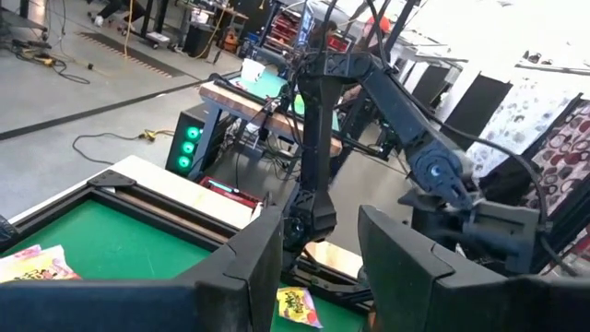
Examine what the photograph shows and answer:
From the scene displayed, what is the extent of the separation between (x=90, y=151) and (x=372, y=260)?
250.7cm

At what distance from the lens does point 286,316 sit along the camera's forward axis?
0.469 meters

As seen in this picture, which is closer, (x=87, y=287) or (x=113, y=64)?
(x=87, y=287)

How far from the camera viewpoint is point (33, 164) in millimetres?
1778

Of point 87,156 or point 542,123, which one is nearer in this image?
point 87,156

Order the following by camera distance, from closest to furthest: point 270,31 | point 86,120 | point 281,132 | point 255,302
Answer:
point 255,302 < point 281,132 < point 86,120 < point 270,31

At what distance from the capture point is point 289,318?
46.9 centimetres

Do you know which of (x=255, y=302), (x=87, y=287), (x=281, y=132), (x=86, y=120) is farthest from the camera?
(x=86, y=120)

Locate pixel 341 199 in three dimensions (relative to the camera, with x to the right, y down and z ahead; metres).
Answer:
(0.444, 0.310, 2.981)

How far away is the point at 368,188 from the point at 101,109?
9.301 ft

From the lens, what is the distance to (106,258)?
0.442 meters

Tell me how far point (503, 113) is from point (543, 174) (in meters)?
0.951

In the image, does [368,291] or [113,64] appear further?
[113,64]

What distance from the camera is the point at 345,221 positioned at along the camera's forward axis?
8.624 feet

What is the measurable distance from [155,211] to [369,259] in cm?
54.0

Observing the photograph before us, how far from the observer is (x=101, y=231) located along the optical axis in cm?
48.0

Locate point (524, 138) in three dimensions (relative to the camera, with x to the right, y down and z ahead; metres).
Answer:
(2.061, -0.270, 2.683)

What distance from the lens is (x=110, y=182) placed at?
1.842 ft

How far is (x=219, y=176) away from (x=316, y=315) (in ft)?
5.859

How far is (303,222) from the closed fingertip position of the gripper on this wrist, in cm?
39.7

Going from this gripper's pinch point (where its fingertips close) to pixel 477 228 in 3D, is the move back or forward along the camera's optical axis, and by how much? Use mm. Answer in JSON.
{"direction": "forward", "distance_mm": 232}

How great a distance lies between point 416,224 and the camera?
0.388 meters

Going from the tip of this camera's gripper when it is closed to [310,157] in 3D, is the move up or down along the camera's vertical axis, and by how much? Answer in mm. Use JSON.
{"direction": "up", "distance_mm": 38}

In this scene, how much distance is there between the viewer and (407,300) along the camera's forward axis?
70mm

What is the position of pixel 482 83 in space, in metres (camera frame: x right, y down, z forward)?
(2.264, -1.037, 3.610)

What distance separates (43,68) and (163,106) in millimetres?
1128

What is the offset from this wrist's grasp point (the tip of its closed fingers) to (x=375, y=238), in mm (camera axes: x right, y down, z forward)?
(13, 1, -22)
